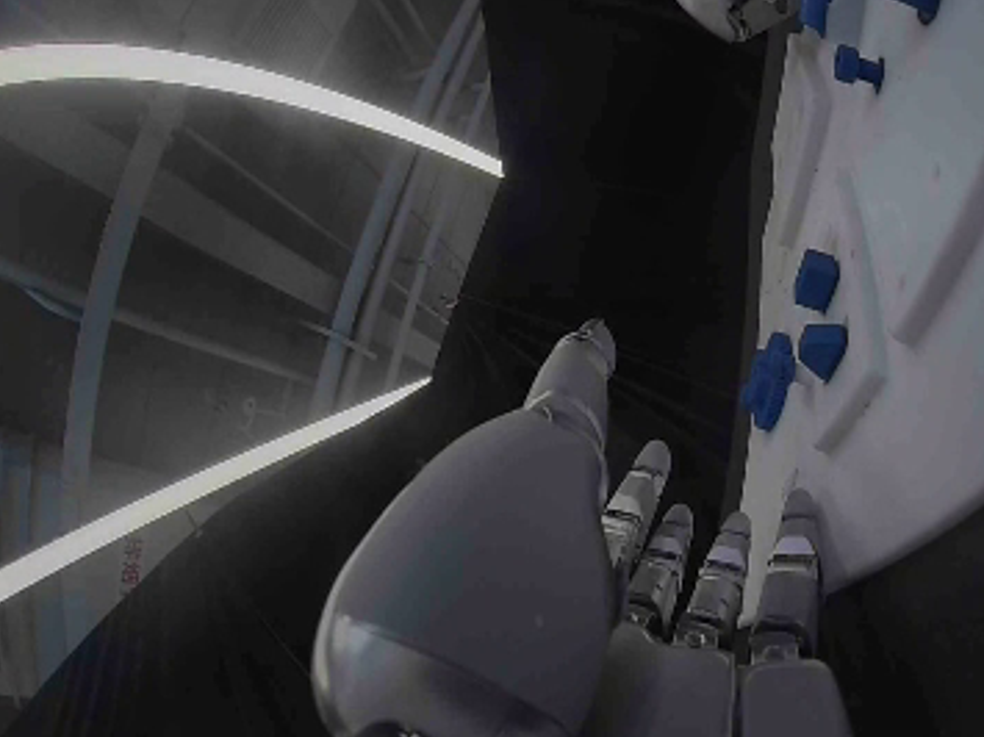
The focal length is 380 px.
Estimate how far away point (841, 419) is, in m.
0.11
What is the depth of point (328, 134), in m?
1.95
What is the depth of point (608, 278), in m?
1.38
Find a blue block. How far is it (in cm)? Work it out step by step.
Pixel: (821, 347)
Edges: (823, 325), (823, 380)
Size in the image = 380 − 325 = 55 px
Real size ≈ 1.9 cm
Distance from the camera = focal length × real size / size in the image = 380 × 1.9 / 55 = 13.1 cm
